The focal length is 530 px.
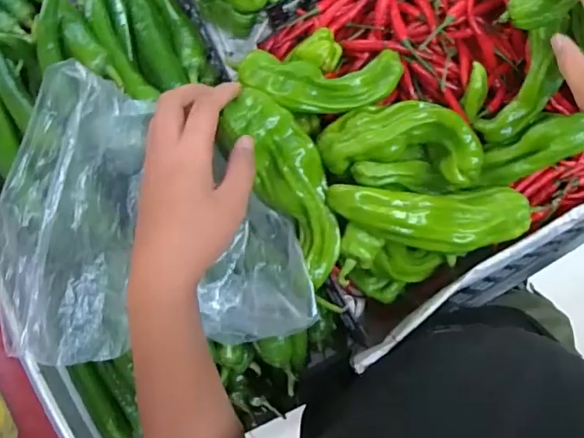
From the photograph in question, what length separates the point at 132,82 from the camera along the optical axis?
43.6cm

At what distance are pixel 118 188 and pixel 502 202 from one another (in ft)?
1.104

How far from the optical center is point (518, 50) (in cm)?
45.4

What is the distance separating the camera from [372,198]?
1.385 feet

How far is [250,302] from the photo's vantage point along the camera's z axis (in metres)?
0.448

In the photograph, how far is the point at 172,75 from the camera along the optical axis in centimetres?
45.6

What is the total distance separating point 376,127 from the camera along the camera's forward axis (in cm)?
44.0

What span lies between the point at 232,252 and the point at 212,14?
250mm

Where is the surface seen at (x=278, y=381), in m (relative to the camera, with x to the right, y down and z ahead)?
(-0.021, 0.176, 0.567)

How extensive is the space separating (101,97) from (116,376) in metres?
0.265

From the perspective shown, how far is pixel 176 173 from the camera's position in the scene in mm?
364

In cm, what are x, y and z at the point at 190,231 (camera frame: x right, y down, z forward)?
(-6.9, 0.9, 35.7)

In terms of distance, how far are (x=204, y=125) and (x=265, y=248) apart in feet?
0.425

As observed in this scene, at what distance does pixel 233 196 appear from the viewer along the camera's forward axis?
37.3cm

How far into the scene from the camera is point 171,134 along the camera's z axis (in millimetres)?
373

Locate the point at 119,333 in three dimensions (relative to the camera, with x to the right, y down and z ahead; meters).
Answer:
(-0.148, 0.093, 0.421)
